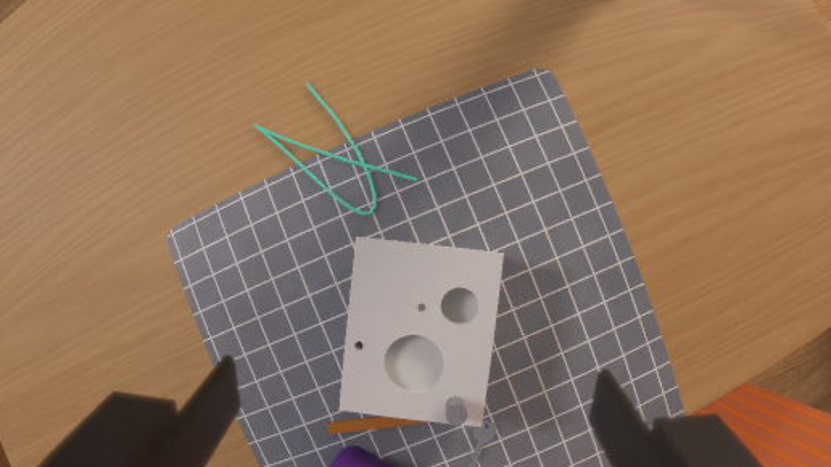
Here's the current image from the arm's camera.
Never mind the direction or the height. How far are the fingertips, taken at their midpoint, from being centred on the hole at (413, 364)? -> 5 cm
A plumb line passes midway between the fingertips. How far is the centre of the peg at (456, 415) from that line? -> 9 cm
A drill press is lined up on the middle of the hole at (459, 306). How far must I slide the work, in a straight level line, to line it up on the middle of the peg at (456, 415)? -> 8 cm
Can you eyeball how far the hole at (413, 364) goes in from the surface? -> 1 cm
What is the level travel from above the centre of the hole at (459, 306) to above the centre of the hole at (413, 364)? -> 6 cm
